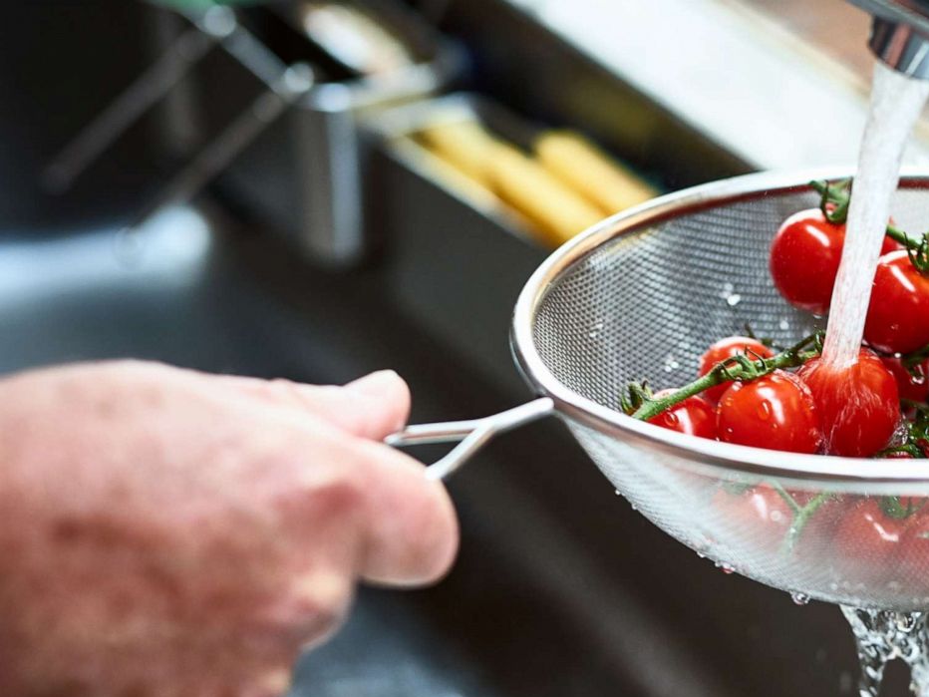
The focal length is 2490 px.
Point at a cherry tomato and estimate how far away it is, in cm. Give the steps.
Pixel: (809, 259)
Opposite edges: (793, 304), (823, 214)
Size in the image = √((823 - 793)² + (304 - 214)²) = 95 px
Physical size ≈ 2.5 cm
Depth = focal length × physical size / size in the image = 2490 × 2.5 / 95 = 65.5 cm
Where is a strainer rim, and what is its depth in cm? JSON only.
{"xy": [913, 470], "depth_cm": 55.5}
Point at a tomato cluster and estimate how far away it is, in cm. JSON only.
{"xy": [919, 401], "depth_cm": 66.4}
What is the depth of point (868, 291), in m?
0.624
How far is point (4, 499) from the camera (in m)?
0.493
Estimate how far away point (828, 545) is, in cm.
59.5
